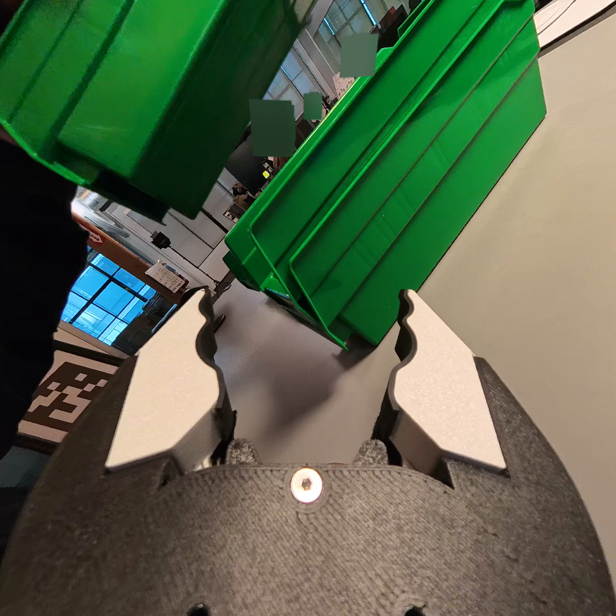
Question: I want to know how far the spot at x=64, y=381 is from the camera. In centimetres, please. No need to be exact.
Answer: Around 65 cm.

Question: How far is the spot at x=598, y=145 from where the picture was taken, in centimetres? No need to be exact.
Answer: Around 17 cm.

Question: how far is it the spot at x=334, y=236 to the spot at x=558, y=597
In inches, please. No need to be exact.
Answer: Around 6 in.

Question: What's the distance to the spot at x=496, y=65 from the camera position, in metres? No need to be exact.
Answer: Around 0.19 m.

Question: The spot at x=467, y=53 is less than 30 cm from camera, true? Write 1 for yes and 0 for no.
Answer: 1

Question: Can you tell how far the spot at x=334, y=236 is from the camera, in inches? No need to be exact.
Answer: Around 6 in.

